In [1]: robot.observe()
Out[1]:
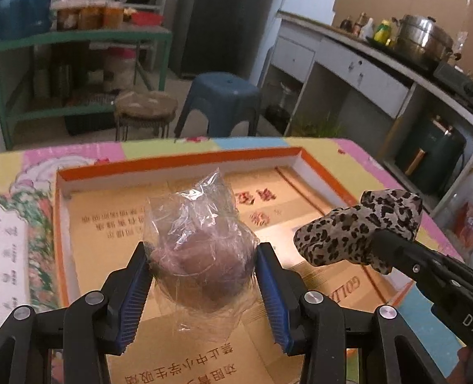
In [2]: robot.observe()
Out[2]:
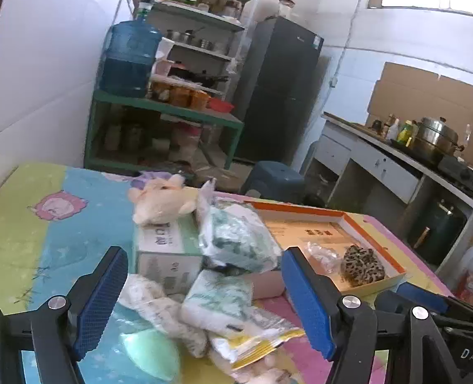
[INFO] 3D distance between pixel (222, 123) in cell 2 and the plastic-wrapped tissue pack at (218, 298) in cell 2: 1220 millimeters
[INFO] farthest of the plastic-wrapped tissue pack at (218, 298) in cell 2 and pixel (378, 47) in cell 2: pixel (378, 47) in cell 2
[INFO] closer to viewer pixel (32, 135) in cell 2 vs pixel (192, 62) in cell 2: pixel (32, 135) in cell 2
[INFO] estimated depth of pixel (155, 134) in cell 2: 1977 millimeters
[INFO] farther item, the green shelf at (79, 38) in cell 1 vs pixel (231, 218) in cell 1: the green shelf at (79, 38) in cell 1
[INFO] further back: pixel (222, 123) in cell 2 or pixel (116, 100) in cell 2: pixel (222, 123) in cell 2
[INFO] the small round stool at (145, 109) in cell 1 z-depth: 830 millimeters
